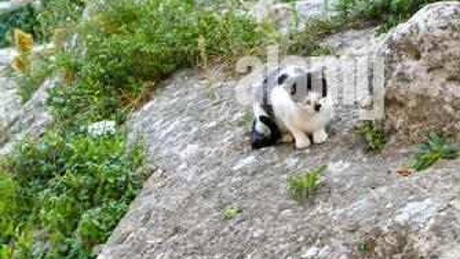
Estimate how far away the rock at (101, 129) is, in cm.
620.5
